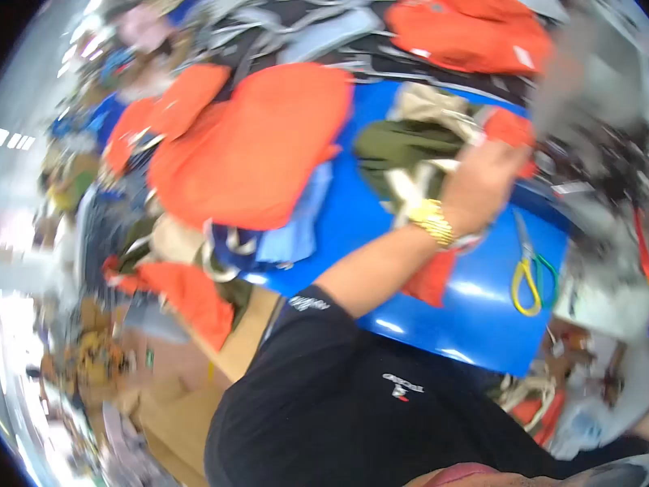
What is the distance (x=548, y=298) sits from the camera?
0.32 meters

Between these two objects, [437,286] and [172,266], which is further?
[172,266]

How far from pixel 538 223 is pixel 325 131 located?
0.44 meters

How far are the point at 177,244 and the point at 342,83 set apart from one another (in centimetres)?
59.0

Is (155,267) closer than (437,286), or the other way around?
(437,286)

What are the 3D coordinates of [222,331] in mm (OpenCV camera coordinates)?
(-317, 267, 692)

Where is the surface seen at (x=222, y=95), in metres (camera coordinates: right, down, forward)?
(-0.347, -0.493, 0.678)

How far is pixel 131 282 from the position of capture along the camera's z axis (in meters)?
0.66

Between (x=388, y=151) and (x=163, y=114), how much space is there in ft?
2.78

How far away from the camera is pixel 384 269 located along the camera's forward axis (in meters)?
0.31

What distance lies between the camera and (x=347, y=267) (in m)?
0.34

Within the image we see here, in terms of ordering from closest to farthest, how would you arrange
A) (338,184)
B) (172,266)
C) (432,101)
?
(432,101)
(338,184)
(172,266)

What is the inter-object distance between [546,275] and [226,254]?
2.140 ft

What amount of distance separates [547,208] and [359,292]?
40.2cm

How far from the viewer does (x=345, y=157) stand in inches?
18.46

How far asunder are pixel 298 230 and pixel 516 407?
96.1 cm

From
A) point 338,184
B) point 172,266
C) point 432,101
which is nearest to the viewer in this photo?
point 432,101

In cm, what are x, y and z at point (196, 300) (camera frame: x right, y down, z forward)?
(-40.6, 17.4, 69.5)

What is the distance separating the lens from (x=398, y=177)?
408mm

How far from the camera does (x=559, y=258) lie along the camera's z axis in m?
0.33

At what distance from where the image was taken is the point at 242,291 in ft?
2.14

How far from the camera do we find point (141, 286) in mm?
711
